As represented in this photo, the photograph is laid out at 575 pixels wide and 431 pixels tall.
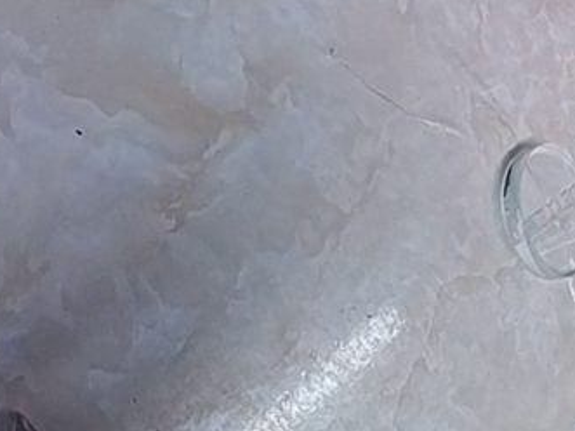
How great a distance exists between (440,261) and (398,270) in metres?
0.02

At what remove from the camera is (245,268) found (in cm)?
19.1

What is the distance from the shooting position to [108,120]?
0.18m

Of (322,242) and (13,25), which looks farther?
(322,242)

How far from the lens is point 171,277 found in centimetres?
18.0

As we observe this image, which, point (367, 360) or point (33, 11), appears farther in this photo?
point (367, 360)

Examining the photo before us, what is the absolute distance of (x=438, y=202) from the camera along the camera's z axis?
0.23m

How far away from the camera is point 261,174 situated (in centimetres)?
20.0

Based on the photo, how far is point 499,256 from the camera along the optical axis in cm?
24.3

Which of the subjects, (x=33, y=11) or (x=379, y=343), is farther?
(x=379, y=343)

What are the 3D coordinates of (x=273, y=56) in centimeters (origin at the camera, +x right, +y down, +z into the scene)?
(-0.5, -5.6, 21.1)

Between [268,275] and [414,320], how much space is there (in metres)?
0.06

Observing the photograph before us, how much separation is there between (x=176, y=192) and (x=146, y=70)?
0.132ft

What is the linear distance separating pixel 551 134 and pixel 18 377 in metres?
0.25

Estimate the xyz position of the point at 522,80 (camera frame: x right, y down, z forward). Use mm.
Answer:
(111, -63, 273)

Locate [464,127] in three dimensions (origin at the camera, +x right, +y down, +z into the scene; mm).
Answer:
(74, -36, 248)

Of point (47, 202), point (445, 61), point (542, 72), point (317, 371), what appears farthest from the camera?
point (542, 72)

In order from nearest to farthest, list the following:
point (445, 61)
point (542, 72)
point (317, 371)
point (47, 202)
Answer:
point (47, 202) < point (317, 371) < point (445, 61) < point (542, 72)

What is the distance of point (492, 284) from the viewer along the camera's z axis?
0.783 ft

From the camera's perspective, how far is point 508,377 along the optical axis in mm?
233

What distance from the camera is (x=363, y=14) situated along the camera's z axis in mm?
234

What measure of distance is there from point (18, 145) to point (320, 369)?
11.7 cm

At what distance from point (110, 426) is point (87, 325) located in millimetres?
29
